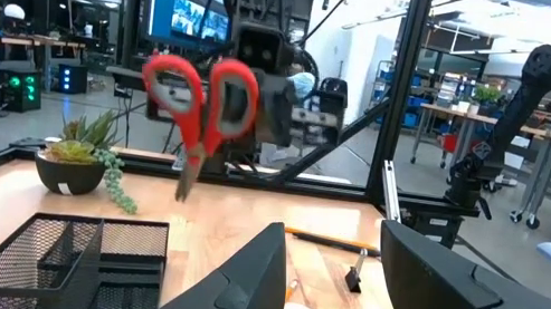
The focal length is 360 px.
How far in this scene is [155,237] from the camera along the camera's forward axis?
434mm

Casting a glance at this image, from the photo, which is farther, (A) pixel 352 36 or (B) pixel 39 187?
(A) pixel 352 36

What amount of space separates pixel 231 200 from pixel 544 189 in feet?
11.37

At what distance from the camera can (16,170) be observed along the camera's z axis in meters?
0.66

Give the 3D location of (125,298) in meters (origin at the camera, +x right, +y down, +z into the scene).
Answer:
(-0.137, 0.133, 0.335)

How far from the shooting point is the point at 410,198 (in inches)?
32.66

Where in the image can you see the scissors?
[199, 106]

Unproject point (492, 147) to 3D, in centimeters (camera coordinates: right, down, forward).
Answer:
(46.7, -1.5, 75.3)

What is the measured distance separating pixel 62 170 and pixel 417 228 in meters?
0.71

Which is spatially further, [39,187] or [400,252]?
[39,187]

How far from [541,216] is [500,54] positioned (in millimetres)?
2041

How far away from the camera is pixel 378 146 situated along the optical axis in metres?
0.79

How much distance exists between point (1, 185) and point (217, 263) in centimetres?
38.6

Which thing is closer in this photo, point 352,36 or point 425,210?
point 425,210

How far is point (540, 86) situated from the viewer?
2.218ft

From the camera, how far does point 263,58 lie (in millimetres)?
362

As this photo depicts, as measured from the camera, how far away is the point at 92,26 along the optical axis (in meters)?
4.46

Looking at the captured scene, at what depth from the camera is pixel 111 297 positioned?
0.33 m
